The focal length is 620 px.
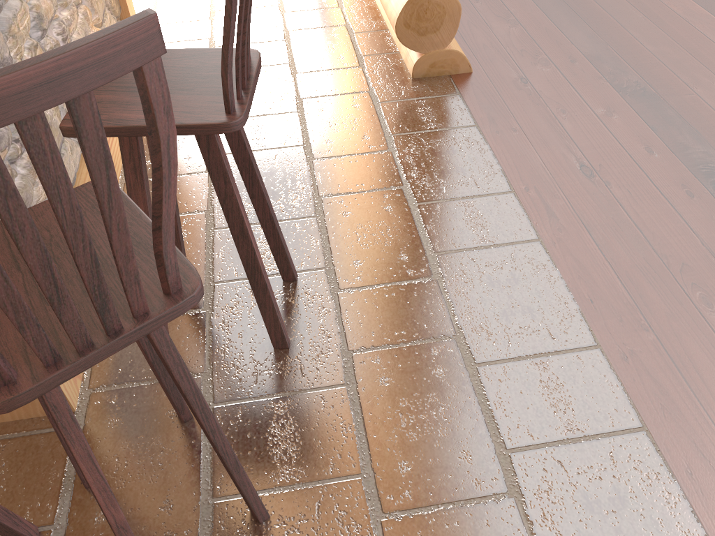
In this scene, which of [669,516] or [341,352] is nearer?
[669,516]

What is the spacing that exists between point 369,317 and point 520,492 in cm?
74

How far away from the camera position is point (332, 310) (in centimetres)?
213

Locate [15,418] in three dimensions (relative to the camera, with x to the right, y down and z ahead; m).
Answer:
(-1.02, 0.45, 1.85)

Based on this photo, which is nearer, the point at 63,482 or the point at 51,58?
the point at 51,58

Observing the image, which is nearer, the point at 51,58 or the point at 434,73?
the point at 51,58

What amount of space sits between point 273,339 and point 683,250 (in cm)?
153

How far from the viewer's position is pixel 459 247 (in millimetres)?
2332

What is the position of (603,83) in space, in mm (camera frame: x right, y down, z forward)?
(1260, -946, 3171)

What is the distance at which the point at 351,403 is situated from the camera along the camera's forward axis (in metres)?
1.86

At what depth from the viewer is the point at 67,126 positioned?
1409mm

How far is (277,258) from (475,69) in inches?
71.2

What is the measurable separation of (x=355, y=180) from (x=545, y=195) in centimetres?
79

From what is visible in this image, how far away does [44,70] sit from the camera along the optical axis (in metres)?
0.62

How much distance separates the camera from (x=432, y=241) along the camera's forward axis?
7.74ft

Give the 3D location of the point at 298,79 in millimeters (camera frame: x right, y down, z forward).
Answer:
(-314, -1006, 3297)

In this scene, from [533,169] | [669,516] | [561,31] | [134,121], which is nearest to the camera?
[134,121]

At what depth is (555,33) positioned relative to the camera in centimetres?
359

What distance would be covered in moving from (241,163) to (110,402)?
0.83m

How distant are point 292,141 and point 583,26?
6.55ft

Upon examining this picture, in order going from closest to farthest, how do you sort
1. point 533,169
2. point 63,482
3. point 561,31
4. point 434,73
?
point 63,482, point 533,169, point 434,73, point 561,31

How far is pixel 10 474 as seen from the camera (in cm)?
173

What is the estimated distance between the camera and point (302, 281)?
2.23 meters
